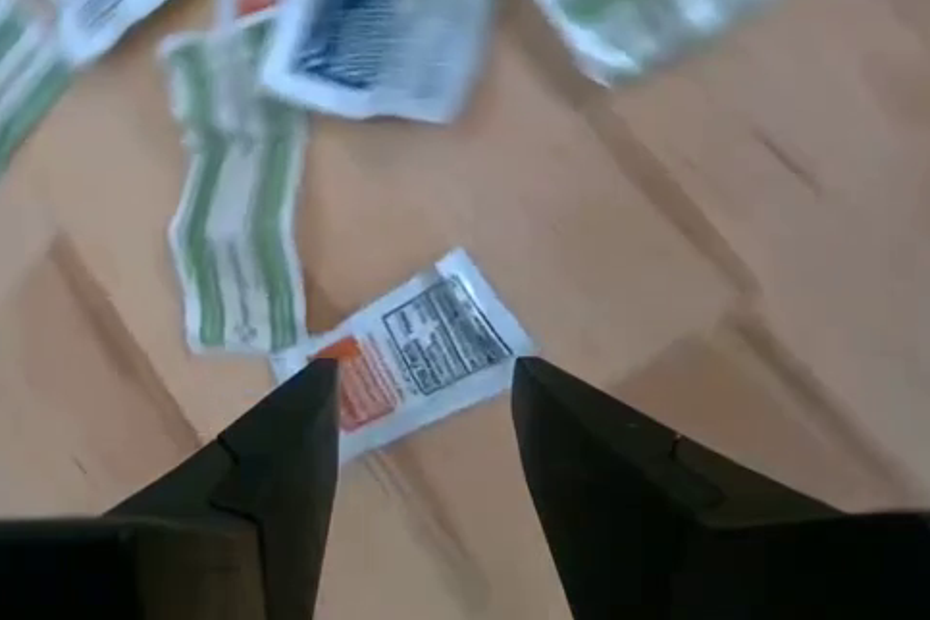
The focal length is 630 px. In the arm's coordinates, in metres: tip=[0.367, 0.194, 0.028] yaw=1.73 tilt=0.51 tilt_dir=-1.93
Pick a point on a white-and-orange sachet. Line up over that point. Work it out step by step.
White-and-orange sachet: pixel (413, 355)
Where the gripper would land: (484, 343)
Gap right in the picture ≈ -0.016 m
Gap up in the picture ≈ -0.005 m
Picture right, in the arm's axes = (cos(yaw), sin(yaw)) = (cos(1.73), sin(1.73)) = (-0.159, 0.987)
Picture up, in the arm's axes = (-sin(yaw), cos(yaw)) = (-0.987, -0.159)
Move = gap right × picture right + gap up × picture up = -0.016 × (-0.159, 0.987) + (-0.005) × (-0.987, -0.159) = (0.007, -0.015) m
Goal = tip + move = (0.367, 0.194) + (0.007, -0.015) = (0.374, 0.179) m
Length of the move = √(0.007² + (-0.015)²) = 0.017 m
Lined up before the move (within 0.02 m)? 0.017 < 0.02, so yes
